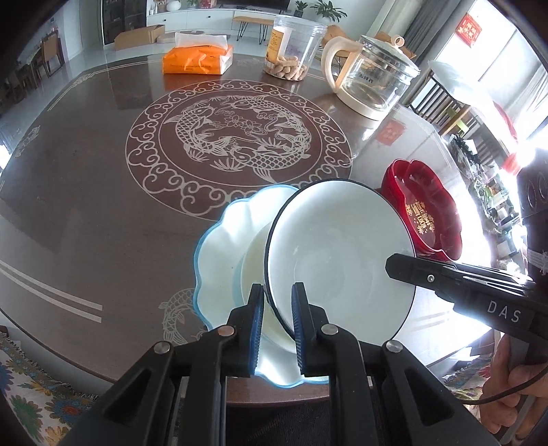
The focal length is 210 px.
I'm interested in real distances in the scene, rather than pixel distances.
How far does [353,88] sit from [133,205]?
48.3cm

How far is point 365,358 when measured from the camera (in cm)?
6.6

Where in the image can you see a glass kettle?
[370,80]

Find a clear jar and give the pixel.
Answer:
[293, 50]

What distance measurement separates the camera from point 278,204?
7.84 inches

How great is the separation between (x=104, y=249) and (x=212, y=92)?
12.44 inches

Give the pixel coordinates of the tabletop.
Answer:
(85, 191)

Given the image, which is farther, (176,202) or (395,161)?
(395,161)

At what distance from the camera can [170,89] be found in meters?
0.293

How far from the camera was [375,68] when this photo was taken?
29.4 cm

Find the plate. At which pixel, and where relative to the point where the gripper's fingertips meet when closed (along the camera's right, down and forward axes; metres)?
[222,247], offset (-0.045, -0.025, 0.041)

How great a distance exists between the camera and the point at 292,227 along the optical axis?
0.131m

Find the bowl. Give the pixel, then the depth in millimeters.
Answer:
(339, 257), 153 millimeters

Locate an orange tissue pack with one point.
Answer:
(197, 59)

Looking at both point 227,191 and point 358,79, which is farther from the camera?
point 358,79

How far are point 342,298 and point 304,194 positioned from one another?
3.22 inches

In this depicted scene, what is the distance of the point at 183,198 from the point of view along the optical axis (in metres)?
0.221

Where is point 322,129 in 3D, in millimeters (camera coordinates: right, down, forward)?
(78, -184, 327)

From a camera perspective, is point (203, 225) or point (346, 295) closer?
point (346, 295)

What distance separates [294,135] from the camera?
303 millimetres

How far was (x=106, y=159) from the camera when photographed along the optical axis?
0.699ft

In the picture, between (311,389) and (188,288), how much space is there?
16.3 centimetres

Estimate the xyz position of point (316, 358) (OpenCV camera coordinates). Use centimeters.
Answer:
(1.4, 4.5, 6.7)
